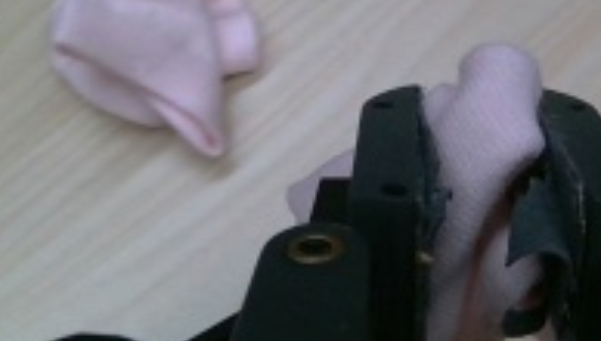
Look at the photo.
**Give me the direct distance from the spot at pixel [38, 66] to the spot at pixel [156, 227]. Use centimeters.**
8.4

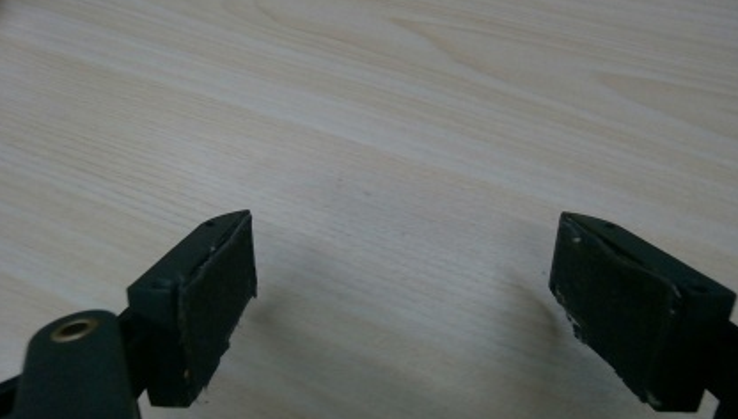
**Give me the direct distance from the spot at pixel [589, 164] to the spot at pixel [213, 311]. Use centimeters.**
12.8

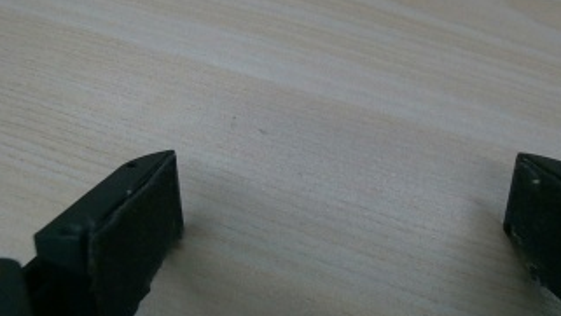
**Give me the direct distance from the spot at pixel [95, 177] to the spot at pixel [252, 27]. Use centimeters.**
7.3

